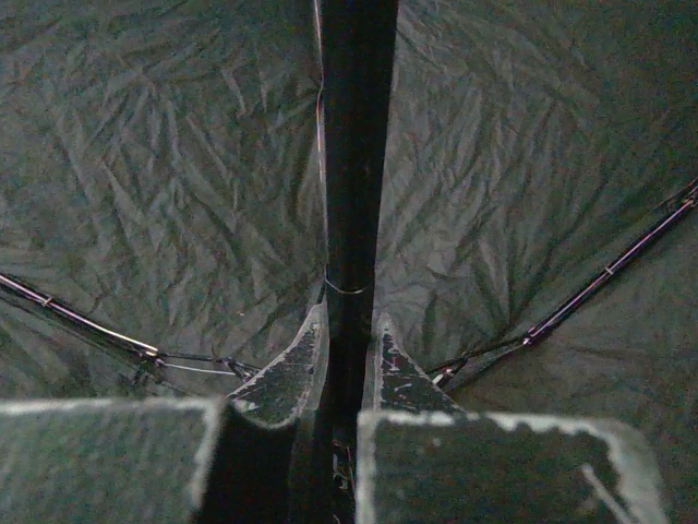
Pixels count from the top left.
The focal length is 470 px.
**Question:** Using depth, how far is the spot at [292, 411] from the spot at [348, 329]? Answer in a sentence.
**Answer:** The estimated distance from the spot at [348, 329] to the spot at [292, 411] is 34mm.

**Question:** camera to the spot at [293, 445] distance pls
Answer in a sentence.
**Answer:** The estimated depth of the spot at [293, 445] from the camera is 44mm.

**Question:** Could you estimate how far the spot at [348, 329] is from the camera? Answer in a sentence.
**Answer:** The depth of the spot at [348, 329] is 104mm.

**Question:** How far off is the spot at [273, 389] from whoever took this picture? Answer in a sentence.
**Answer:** Judging by eye, the spot at [273, 389] is 84mm from the camera.

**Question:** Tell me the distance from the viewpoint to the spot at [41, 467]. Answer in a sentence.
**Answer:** The estimated depth of the spot at [41, 467] from the camera is 33mm.

